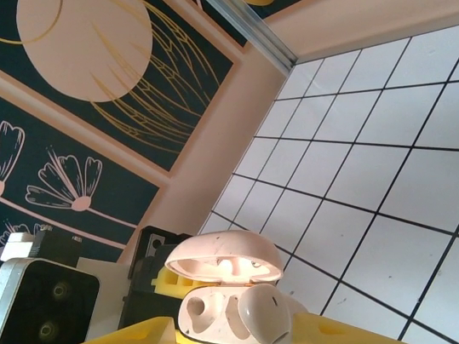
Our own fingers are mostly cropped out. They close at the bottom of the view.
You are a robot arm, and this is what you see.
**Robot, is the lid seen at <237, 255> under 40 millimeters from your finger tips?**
yes

